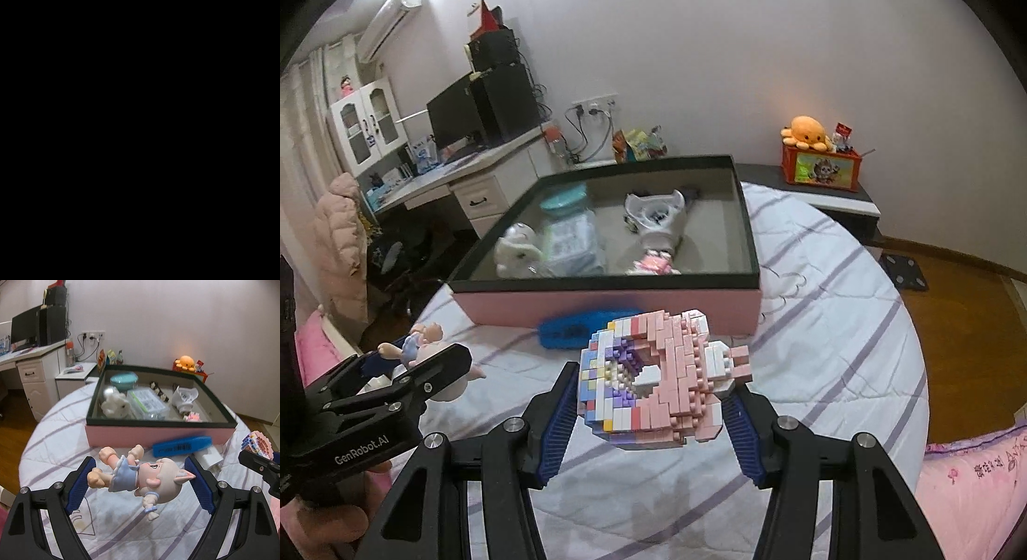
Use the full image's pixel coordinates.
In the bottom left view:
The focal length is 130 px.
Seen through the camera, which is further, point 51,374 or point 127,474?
point 51,374

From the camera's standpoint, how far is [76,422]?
23.4 centimetres

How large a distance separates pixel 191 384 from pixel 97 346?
3.722 ft

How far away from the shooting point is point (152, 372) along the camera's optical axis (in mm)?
368

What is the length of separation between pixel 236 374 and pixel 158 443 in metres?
1.73

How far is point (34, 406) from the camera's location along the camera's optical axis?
0.95 metres

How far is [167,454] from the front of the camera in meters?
0.20

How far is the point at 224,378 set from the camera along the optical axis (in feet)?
4.43

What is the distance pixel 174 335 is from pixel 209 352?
437mm

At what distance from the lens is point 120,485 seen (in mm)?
88

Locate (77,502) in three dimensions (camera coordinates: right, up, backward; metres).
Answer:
(-0.039, -0.052, -0.065)

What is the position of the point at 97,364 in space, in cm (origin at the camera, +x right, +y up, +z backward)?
(-43.8, 57.4, -122.6)

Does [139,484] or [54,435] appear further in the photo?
[54,435]

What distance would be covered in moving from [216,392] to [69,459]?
5.763 ft

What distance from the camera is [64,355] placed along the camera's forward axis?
102.6 cm

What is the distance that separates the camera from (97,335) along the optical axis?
1.06m

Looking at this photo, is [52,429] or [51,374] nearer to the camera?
[52,429]
